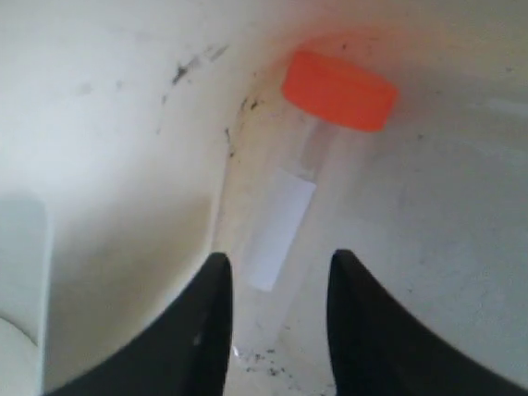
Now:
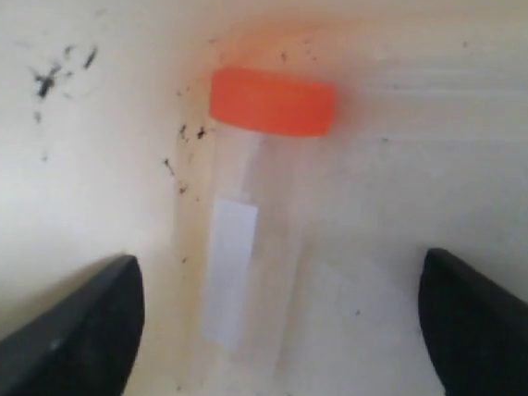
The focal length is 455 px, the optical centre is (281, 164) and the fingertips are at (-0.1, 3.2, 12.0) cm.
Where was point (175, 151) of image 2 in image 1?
[234, 121]
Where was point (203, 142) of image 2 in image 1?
[255, 113]
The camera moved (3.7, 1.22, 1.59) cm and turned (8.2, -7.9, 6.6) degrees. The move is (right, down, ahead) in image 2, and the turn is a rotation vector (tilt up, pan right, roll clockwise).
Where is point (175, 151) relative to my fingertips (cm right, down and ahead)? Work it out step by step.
Same point in image 1: (234, 121)
Lens distortion: small
Without the rotation = (234, 121) rotated by (-8.2, 7.9, -6.6) degrees = (296, 188)
Shift in x = 296 − 175 = 121 px
Pixels from centre = 296 − 281 = 15 px
Depth = (focal length × move right − pixels from centre × move ahead) / shift = (455 × 3.7 − 15 × 1.59) / 121 = (1683.5 − 23.85) / 121 = 1659.65 / 121 = 13.7 cm
Right of the camera = (x − centre x) × depth / focal length = (175 − 281) × 13.7 / 455 = -3.2 cm
Down from the camera = (y − centre y) × depth / focal length = (151 − 164) × 13.7 / 455 = -0.4 cm
Offset = (right, down, depth) − fingertips = (-3.2, -0.4, 13.7) − (-0.1, 3.2, 12.0) = (-3.1, -3.6, 1.7) cm
Between the fingers? no
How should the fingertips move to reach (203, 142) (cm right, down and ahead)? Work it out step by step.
Same point in image 1: (255, 113)
Lens distortion: small
Without the rotation = (255, 113) rotated by (-8.2, 7.9, -6.6) degrees = (316, 178)
Shift in x = 316 − 203 = 113 px
Pixels from centre = 316 − 281 = 35 px
Depth = (focal length × move right − pixels from centre × move ahead) / shift = (455 × 3.7 − 35 × 1.59) / 113 = (1683.5 − 55.65) / 113 = 1627.85 / 113 = 14.4 cm
Right of the camera = (x − centre x) × depth / focal length = (203 − 281) × 14.4 / 455 = -2.5 cm
Down from the camera = (y − centre y) × depth / focal length = (142 − 164) × 14.4 / 455 = -0.7 cm
Offset = (right, down, depth) − fingertips = (-2.5, -0.7, 14.4) − (-0.1, 3.2, 12.0) = (-2.4, -3.9, 2.4) cm
Between the fingers? no
